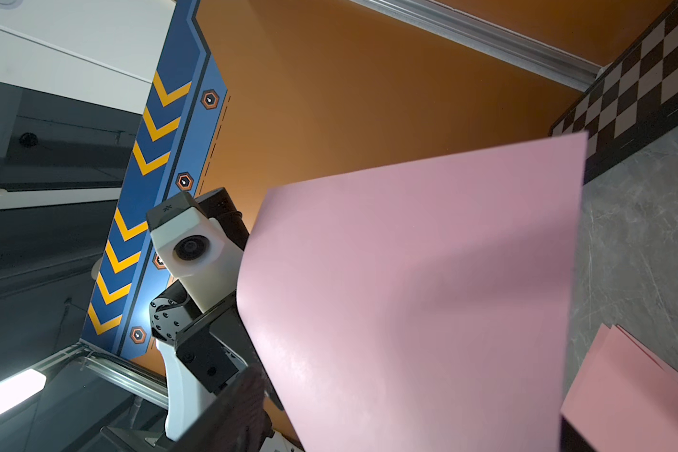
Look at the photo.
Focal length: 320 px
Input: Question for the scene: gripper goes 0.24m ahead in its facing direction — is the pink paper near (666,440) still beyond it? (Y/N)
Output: N
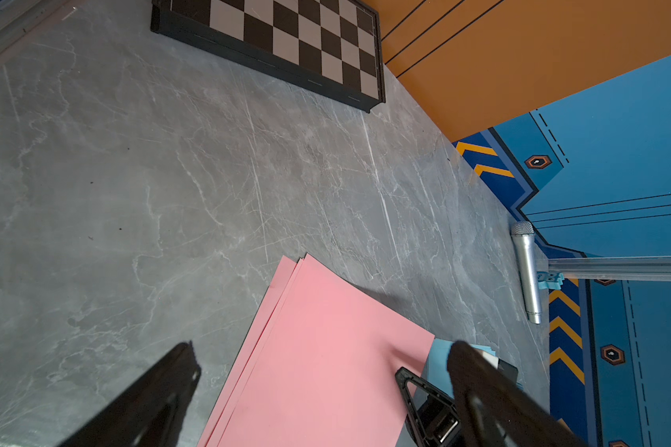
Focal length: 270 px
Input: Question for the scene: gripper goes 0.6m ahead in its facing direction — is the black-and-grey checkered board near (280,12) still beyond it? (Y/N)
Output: N
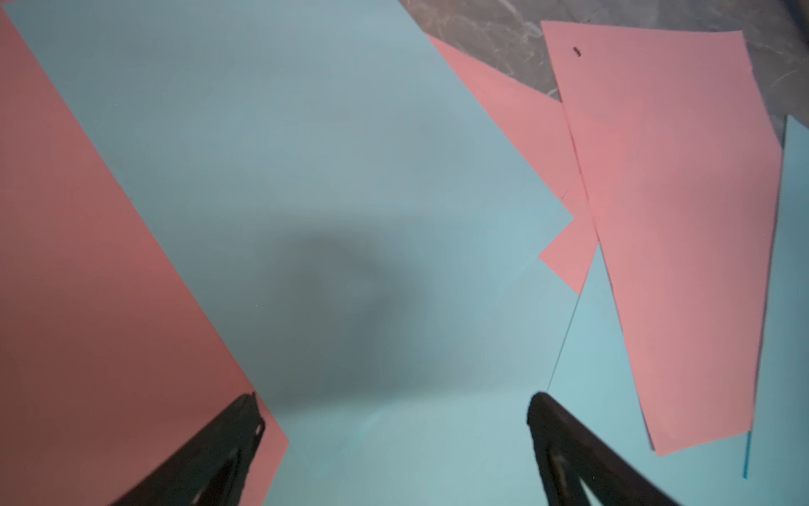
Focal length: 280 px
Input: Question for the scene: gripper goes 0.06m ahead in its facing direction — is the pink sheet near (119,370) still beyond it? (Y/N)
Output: N
